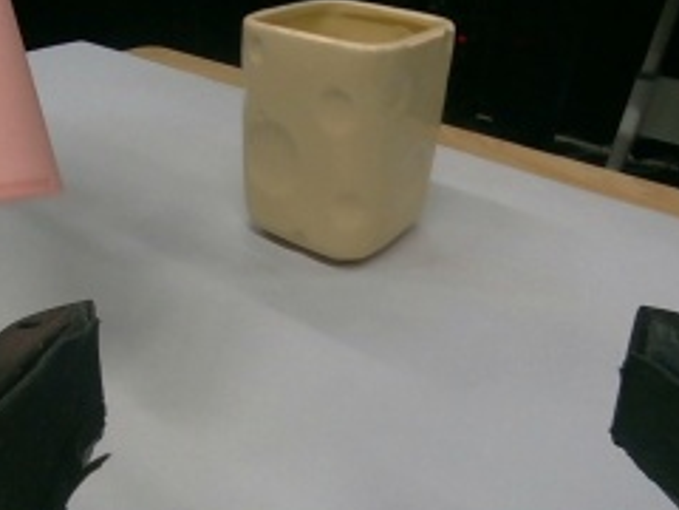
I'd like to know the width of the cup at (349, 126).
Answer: Probably around 9.9 cm.
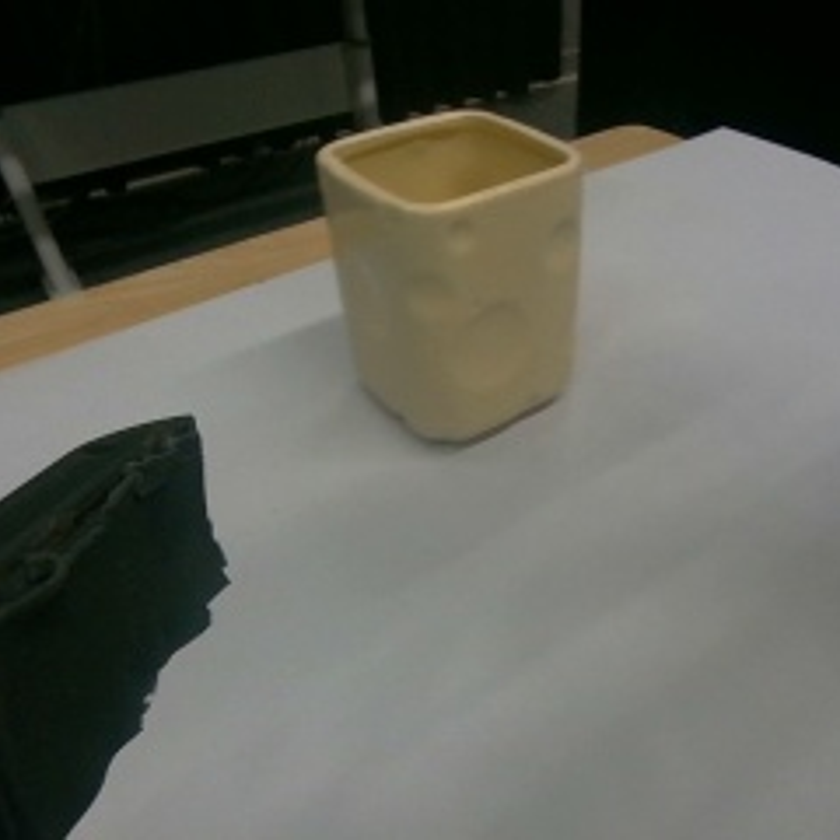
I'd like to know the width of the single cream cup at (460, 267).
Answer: Probably around 9.7 cm.
